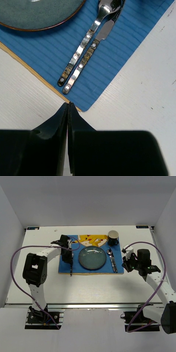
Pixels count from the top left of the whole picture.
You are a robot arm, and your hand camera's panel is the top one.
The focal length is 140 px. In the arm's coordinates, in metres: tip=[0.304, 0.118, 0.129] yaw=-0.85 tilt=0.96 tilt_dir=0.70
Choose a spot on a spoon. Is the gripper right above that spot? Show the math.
Spoon: at (85, 42)
Going straight down, the gripper lands at: (68, 103)
Offset right in the image ≈ 0.028 m
Offset up in the image ≈ 0.111 m
Image right, in the arm's axes = (cos(yaw), sin(yaw)) = (cos(-0.85), sin(-0.85)) = (0.660, -0.751)
Image up, in the arm's axes = (-sin(yaw), cos(yaw)) = (0.751, 0.660)
Move = offset right · image right + offset up · image up = 0.028 · (0.660, -0.751) + 0.111 · (0.751, 0.660) = (0.102, 0.052) m
Goal = tip + move = (0.304, 0.118) + (0.102, 0.052) = (0.406, 0.170) m
Length of the move = √(0.102² + 0.052²) = 0.114 m
Lined up (within 0.02 m)? 0.114 ≥ 0.02, so no
